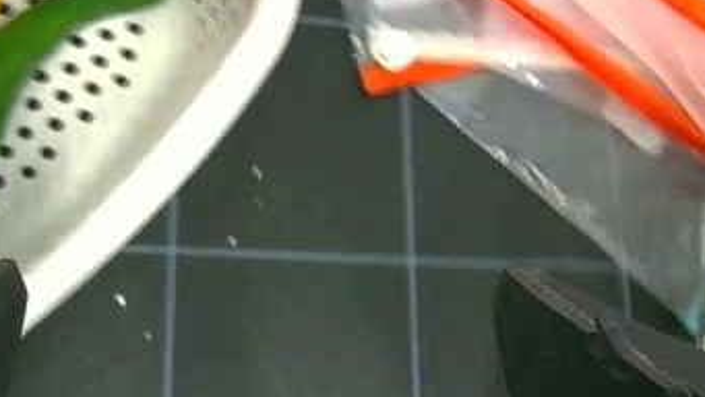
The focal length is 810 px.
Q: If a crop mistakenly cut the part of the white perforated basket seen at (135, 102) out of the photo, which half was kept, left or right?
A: right
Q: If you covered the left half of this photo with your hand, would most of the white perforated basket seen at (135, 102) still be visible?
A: no
